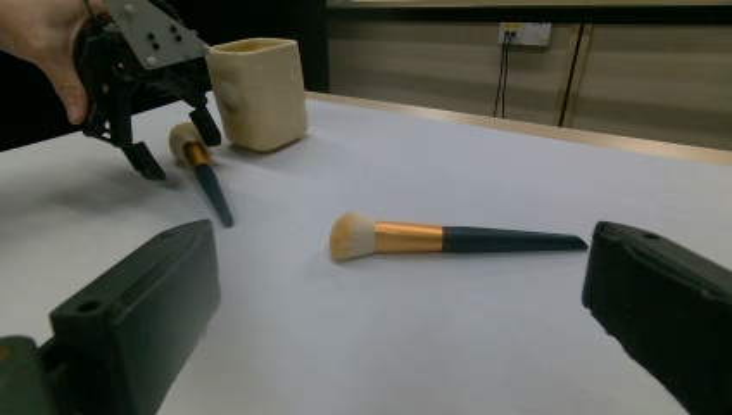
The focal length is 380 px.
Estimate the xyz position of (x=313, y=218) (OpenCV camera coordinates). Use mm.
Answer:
(-42, 9, 303)

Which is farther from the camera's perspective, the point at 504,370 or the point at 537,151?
the point at 537,151

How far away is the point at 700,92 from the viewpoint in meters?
1.16

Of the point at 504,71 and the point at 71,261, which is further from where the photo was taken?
the point at 504,71

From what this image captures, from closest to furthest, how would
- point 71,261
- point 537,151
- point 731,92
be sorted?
1. point 71,261
2. point 537,151
3. point 731,92

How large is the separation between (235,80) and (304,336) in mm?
278

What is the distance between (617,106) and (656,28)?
0.25m

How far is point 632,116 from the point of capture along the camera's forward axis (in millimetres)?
1279

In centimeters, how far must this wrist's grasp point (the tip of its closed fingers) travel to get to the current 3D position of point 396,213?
19.0

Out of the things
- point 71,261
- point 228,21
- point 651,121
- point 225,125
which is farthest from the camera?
point 651,121

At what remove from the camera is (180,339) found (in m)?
0.07

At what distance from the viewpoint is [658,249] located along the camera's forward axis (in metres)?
0.07

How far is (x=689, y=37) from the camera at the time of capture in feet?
3.65

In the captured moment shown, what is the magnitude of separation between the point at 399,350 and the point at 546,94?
143.5 cm

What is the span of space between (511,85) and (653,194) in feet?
4.08

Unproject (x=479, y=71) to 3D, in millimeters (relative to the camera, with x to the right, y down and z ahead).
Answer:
(441, -523, 1447)

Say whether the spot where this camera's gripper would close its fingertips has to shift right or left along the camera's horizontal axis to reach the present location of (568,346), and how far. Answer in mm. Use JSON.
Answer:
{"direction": "right", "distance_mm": 94}

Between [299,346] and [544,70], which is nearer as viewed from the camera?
[299,346]

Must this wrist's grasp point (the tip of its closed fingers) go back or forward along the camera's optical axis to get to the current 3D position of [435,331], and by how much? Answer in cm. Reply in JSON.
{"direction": "forward", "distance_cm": 8.8}

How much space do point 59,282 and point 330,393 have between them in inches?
8.24

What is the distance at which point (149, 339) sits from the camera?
0.197ft

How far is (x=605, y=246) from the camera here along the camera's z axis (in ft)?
0.27

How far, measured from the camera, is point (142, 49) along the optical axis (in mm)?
289

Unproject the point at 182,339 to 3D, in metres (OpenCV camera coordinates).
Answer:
(-0.035, 0.025, 0.071)

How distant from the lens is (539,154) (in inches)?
14.82

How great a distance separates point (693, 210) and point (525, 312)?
182 millimetres

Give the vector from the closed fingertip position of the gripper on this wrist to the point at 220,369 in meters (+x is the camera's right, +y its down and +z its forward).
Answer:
(-0.082, 0.075, 0.076)
